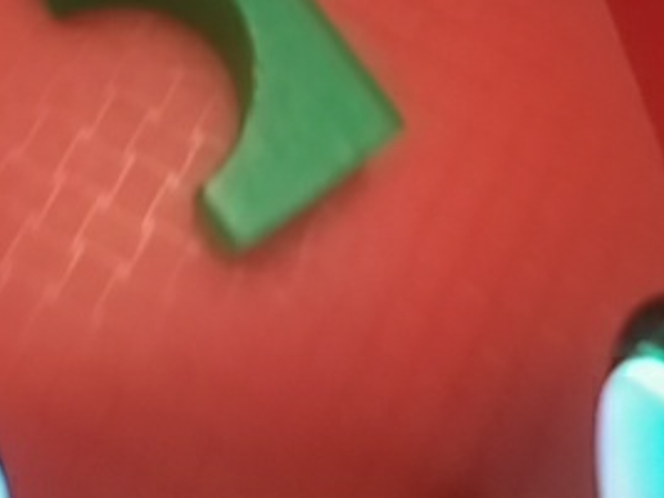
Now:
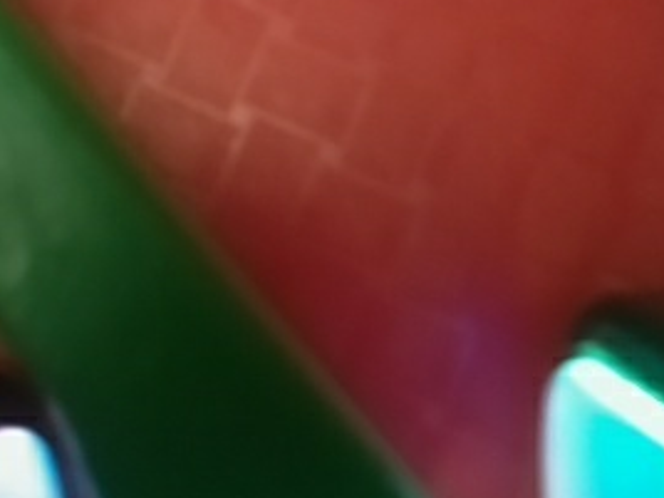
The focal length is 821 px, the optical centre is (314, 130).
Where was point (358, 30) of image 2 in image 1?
out of view
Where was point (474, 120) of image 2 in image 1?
out of view
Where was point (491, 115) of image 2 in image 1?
out of view
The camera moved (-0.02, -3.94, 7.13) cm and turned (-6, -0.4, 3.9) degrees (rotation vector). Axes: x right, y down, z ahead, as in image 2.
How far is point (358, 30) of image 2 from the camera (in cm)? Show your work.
Match in image 1: out of view, so can't triangulate
Depth by eye ≈ 7.2 cm
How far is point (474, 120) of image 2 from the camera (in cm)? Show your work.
Match in image 1: out of view, so can't triangulate
Depth by eye ≈ 7.3 cm
